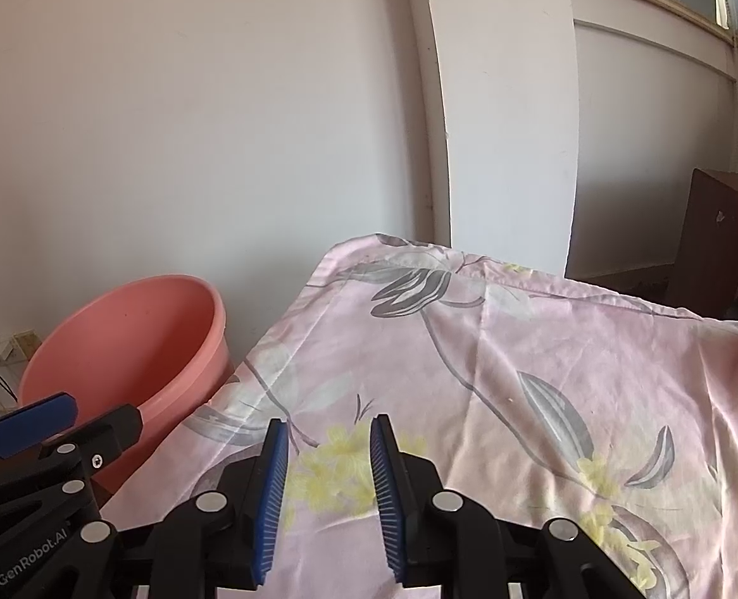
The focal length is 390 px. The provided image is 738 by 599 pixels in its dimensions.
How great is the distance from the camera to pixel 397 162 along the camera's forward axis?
701mm

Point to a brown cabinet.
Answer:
(731, 228)

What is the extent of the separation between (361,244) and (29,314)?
2.812 feet

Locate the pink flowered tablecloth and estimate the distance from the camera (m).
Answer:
(516, 418), 0.236 m

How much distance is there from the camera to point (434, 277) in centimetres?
36.3

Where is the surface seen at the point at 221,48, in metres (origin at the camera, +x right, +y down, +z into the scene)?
(-0.233, -0.432, 0.525)

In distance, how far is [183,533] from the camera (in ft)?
0.20

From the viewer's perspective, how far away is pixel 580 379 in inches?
10.05

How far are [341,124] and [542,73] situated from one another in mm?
369

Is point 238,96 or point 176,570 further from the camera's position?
point 238,96

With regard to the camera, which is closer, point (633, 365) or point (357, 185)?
point (633, 365)

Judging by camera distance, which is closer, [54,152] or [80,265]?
[54,152]

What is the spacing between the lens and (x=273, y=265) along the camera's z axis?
76.8cm

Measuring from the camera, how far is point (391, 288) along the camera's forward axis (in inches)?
14.59

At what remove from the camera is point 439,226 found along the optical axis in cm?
73.2

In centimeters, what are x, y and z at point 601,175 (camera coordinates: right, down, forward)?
(65.6, -35.4, 91.3)

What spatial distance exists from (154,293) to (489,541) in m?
0.42

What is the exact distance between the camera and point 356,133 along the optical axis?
657mm

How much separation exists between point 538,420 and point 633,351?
12.1 cm
